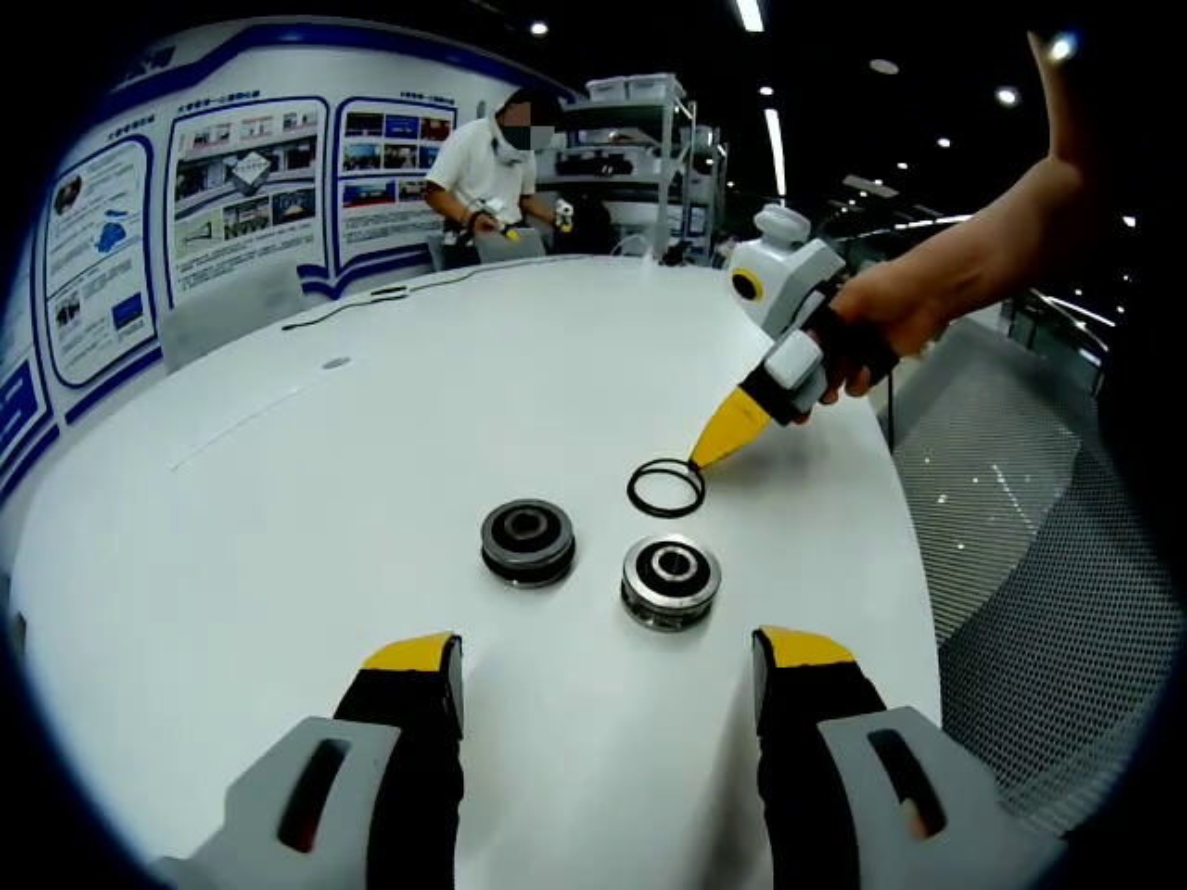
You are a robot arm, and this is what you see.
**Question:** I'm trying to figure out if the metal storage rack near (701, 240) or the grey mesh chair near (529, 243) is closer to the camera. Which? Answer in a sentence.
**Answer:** It looks like the grey mesh chair is nearer.

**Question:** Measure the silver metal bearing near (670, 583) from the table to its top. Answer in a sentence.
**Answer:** Its top is 0.8 inches up.

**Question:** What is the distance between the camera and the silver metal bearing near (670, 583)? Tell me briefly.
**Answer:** 5.8 inches or so.

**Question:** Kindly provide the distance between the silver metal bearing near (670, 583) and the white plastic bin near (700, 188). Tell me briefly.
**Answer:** About 143.6 inches apart.

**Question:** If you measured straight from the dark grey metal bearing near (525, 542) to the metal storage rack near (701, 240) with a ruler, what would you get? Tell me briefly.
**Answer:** Best guess: 149.8 inches.

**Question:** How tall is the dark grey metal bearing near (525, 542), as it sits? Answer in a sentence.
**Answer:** It's 0.8 inches tall.

